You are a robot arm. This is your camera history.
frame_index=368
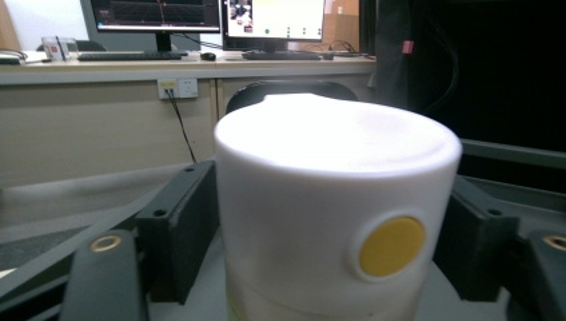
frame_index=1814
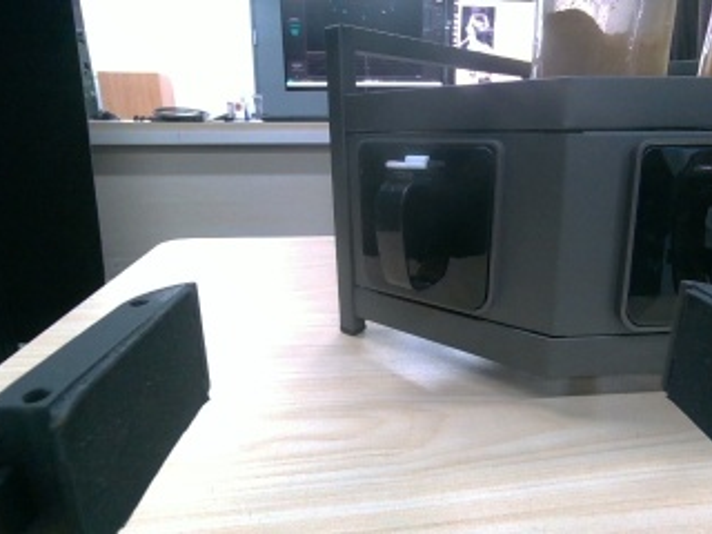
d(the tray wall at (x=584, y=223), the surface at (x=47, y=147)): 1.38 m
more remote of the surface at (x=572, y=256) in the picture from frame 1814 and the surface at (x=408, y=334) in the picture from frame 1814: the surface at (x=408, y=334) in the picture from frame 1814
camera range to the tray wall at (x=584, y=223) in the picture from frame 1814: 0.22 m
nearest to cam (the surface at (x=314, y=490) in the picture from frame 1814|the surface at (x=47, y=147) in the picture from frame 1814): the surface at (x=314, y=490) in the picture from frame 1814
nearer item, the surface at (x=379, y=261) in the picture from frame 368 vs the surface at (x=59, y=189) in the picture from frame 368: the surface at (x=379, y=261) in the picture from frame 368
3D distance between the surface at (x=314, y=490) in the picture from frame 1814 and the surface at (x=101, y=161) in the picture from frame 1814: 1.62 m
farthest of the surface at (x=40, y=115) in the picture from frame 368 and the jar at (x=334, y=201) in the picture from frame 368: the surface at (x=40, y=115) in the picture from frame 368
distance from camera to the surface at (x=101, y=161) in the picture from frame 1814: 1.55 m
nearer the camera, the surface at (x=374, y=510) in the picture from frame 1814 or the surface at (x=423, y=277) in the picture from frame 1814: the surface at (x=374, y=510) in the picture from frame 1814
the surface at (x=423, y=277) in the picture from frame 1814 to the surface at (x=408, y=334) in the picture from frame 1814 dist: 0.07 m
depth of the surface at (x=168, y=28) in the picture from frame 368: 1.56 m
